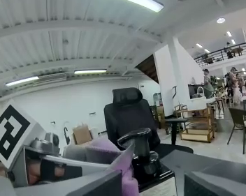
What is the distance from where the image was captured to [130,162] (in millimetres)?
140

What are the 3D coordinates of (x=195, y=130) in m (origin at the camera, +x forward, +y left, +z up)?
(1.832, -1.556, -0.671)

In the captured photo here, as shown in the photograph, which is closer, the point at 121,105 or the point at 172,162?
the point at 172,162

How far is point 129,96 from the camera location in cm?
114.3

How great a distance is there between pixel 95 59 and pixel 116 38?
1.24 meters

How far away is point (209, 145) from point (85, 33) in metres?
3.63

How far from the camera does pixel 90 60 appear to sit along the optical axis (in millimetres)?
3850

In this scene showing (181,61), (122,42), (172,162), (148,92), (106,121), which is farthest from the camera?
(148,92)

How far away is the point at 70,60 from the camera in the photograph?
3.58 metres

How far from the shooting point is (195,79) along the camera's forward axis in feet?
13.75

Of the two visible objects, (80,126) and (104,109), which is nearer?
(104,109)

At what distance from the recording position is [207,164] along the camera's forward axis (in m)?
0.17

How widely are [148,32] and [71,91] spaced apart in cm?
391.0

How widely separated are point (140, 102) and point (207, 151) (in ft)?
4.36

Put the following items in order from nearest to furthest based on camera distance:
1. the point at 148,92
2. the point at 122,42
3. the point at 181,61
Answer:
the point at 181,61 → the point at 122,42 → the point at 148,92

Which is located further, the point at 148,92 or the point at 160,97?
the point at 148,92

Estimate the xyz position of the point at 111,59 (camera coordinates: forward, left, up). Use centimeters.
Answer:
(384.6, 43.2, 135.7)

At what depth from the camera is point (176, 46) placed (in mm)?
2583

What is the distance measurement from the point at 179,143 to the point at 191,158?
6.392ft

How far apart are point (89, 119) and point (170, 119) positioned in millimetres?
4504

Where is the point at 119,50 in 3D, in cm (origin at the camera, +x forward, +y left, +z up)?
(335.0, 15.9, 148.6)

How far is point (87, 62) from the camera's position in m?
3.80

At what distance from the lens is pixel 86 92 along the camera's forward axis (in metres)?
5.10
